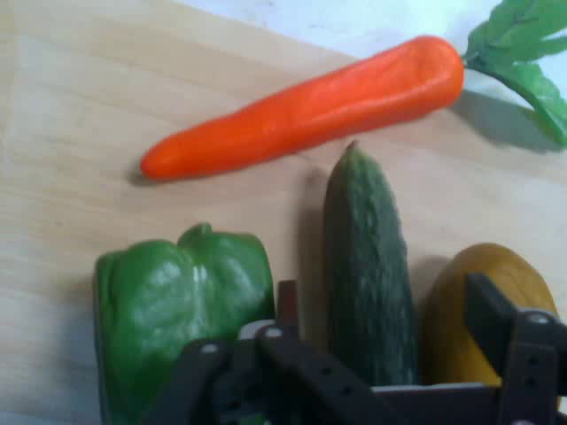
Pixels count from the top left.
In camera coordinates, pixel 29,295 has a depth of 231 mm.
From the viewpoint of this photo, pixel 400,78 is 272 mm away.
Measured from the camera, pixel 365,339 is 204 mm away.
Looking through the camera, pixel 406,68 is about 273 mm away.
From where the picture was taken, pixel 363,155 is about 241 mm away.
